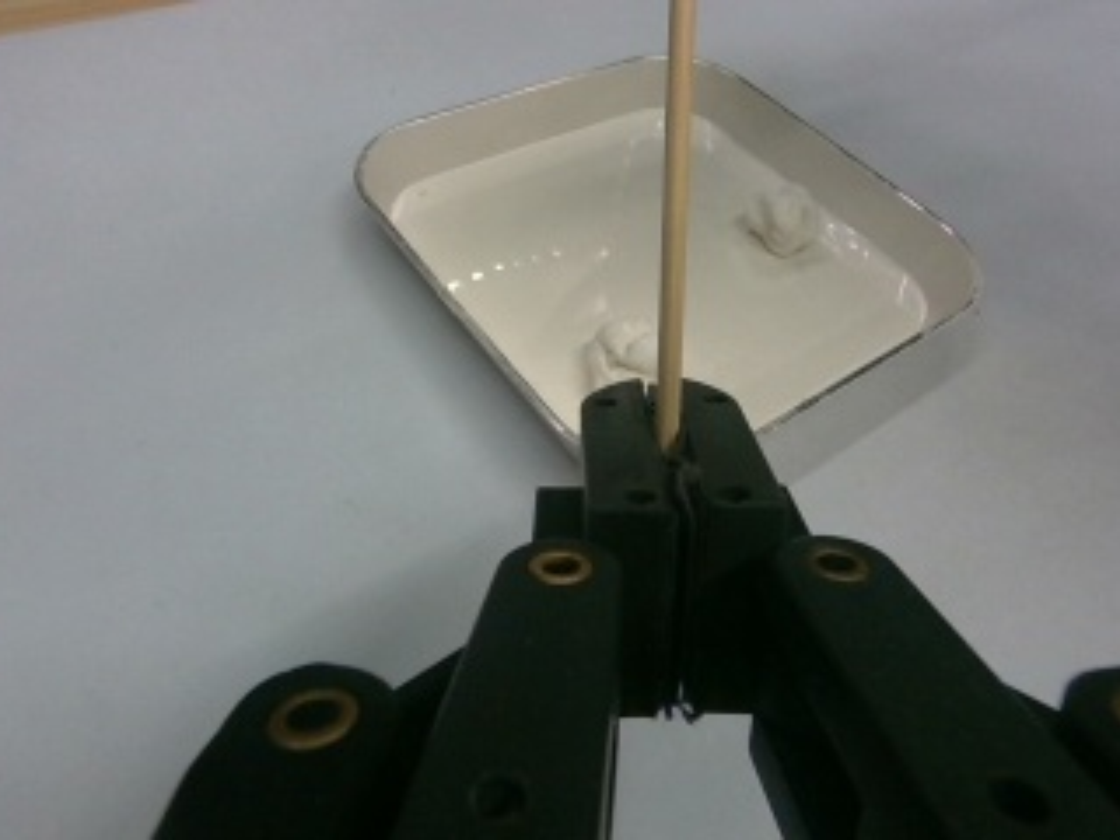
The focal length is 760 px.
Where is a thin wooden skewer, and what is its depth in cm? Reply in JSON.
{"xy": [666, 407], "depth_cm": 9.6}
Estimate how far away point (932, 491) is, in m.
0.198
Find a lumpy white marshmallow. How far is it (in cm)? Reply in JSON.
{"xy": [785, 215], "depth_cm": 23.8}
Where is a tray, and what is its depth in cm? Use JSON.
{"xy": [512, 183], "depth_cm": 25.4}
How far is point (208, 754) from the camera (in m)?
0.055
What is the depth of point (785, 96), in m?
0.310
